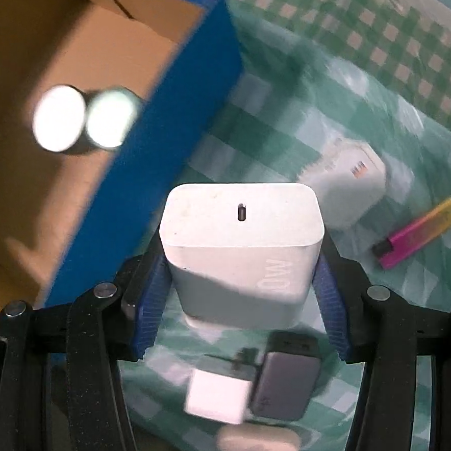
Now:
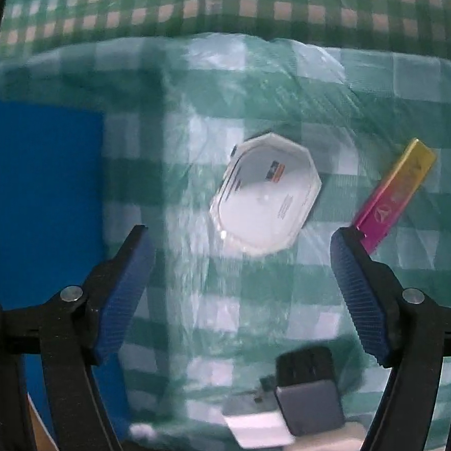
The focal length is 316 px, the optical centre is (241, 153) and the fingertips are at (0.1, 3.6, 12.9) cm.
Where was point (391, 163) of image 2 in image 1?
[428, 208]
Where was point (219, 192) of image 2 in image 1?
[314, 165]
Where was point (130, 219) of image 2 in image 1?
[219, 156]
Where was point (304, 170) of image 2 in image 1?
[376, 180]
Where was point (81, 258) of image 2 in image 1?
[162, 170]
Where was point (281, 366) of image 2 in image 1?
[276, 339]
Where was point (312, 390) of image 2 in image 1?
[302, 365]
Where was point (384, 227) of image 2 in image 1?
[408, 251]
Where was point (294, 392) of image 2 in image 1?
[286, 360]
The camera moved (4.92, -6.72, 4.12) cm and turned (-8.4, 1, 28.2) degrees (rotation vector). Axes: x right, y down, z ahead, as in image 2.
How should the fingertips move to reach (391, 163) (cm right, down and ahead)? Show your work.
Same point in image 1: (428, 208)
Lens distortion: too large to triangulate
Estimated depth ≈ 17.8 cm
Right of the camera ≈ 9.1 cm
Down from the camera ≈ 0.6 cm
From the fingertips = (right, down, depth) - fingertips = (9.1, 0.6, 17.8) - (0.1, 3.6, 12.9) = (9.0, -3.0, 4.9) cm
Would the fingertips close on that exact spot? no
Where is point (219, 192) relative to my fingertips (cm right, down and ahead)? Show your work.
Same point in image 1: (314, 165)
Lens distortion: small
Without the rotation = (314, 165) rotated by (8.4, -1, -28.2) degrees = (295, 85)
Parallax in y = 85 - 192 = -107 px
Pixels from centre = 85 - 153 = -68 px
Depth = (focal length · move down - pixels from centre · move ahead) / parallax = (316 · (-6.72) - (-68) · 4.12) / (-107) = (-2123.52 - (-280.16)) / (-107) = -1843.36 / (-107) = 17.2 cm
Right of the camera = (x - centre x) · depth / focal length = (219 - 241) · 17.2 / 316 = -1.2 cm
Down from the camera = (y - centre y) · depth / focal length = (192 - 153) · 17.2 / 316 = 2.1 cm
From the fingertips = (right, down, depth) - fingertips = (-1.2, 2.1, 17.2) - (0.1, 3.6, 12.9) = (-1.3, -1.5, 4.3) cm
Would the fingertips close on that exact spot? no
